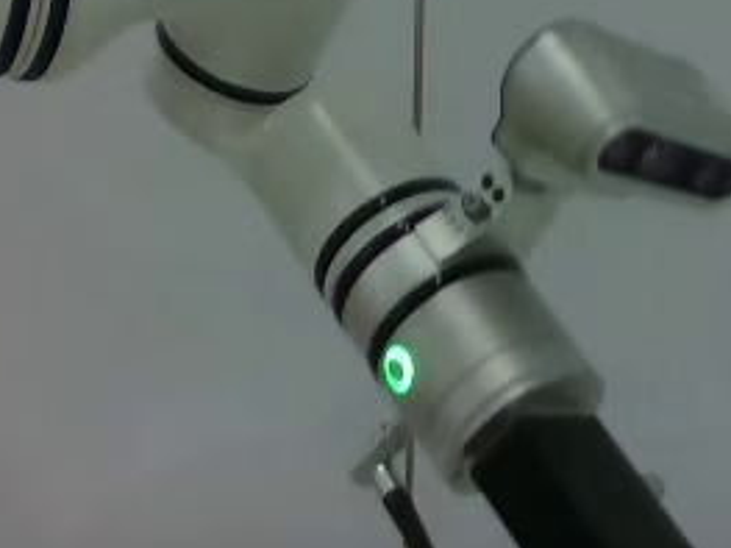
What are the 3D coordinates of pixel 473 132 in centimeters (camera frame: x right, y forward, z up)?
(5.1, 78.7, 6.7)

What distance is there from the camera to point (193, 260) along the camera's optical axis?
780 millimetres

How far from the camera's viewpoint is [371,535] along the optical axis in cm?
81.7

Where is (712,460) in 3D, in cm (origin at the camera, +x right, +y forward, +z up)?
(17.3, 83.5, -9.3)

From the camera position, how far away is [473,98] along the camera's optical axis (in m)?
0.785

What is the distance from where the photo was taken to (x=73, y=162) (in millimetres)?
766

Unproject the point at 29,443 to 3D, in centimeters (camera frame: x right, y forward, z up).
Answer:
(-15.3, 78.8, -7.7)

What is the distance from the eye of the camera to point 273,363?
794mm

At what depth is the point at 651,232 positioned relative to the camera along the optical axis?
2.658 feet

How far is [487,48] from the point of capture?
782mm

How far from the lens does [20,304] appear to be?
0.775 meters

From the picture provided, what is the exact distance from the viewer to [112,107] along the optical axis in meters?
0.763
